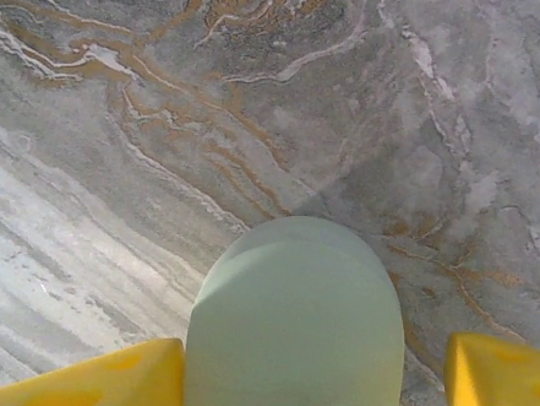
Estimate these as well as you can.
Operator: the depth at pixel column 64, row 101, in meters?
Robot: 0.107 meters
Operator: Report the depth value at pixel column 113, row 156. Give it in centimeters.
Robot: 10.8 centimeters
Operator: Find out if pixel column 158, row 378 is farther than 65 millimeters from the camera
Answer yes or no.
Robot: Yes
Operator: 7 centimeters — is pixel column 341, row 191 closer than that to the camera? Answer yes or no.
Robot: No
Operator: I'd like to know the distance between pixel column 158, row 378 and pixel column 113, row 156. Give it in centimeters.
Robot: 5.0 centimeters
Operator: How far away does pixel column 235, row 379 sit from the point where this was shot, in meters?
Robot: 0.087 meters
